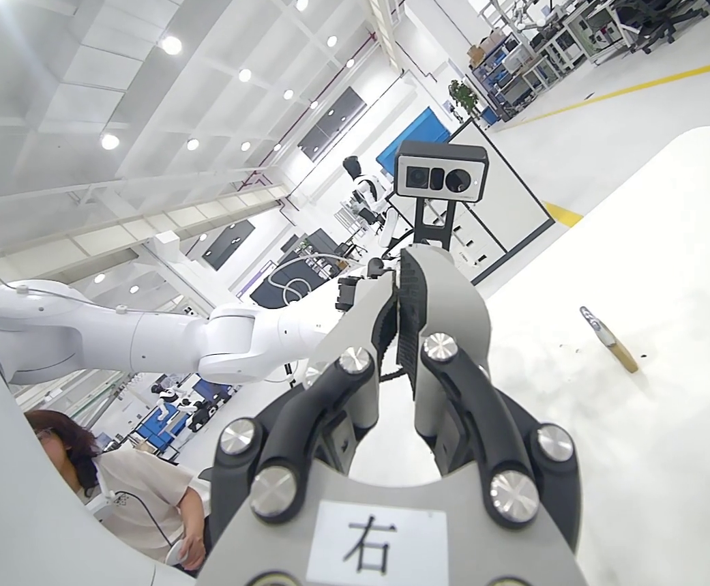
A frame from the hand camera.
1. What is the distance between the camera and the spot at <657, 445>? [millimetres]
206 millimetres.
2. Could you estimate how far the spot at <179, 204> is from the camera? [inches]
234.7 inches.
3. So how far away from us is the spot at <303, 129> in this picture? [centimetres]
654.7 centimetres.
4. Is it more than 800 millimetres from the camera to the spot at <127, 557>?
No.
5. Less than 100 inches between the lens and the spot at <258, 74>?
No.
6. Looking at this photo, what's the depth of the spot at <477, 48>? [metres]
4.813 metres.
